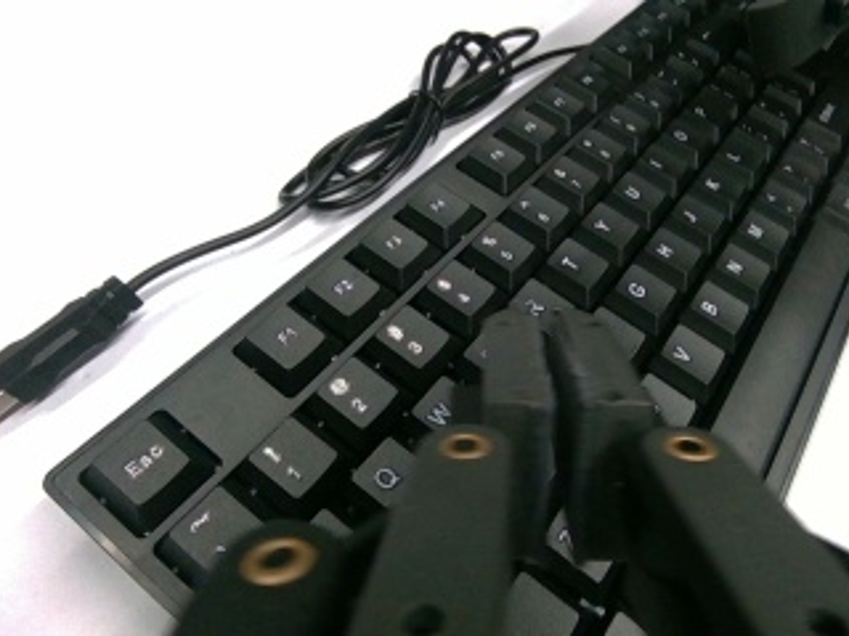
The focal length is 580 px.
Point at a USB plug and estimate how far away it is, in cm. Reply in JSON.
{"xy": [27, 367], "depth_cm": 13.4}
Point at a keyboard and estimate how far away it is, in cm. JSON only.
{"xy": [667, 197], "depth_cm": 18.2}
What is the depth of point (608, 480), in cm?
7.9
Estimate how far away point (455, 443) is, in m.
0.073
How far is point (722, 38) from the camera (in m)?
0.241
